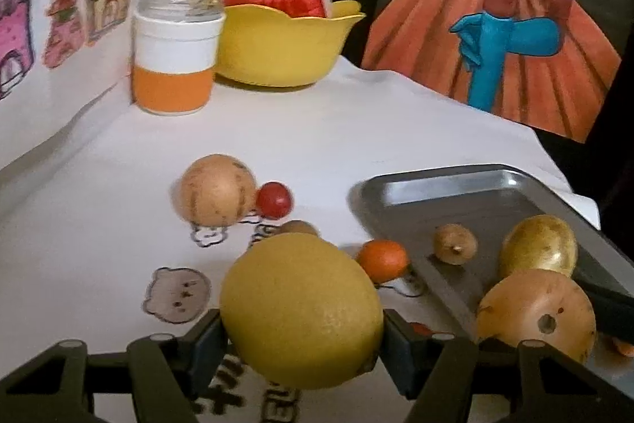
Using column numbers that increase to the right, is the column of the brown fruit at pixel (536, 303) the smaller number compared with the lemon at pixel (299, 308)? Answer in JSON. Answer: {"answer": "no"}
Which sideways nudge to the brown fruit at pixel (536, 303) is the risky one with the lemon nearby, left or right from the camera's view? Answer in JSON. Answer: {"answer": "left"}
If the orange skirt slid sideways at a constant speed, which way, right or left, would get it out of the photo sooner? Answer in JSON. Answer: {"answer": "right"}
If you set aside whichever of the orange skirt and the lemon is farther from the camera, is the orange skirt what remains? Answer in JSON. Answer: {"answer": "no"}
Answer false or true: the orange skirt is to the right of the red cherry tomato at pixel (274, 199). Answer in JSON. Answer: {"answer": "true"}
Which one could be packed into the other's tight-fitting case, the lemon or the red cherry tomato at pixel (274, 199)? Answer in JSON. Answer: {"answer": "the red cherry tomato"}
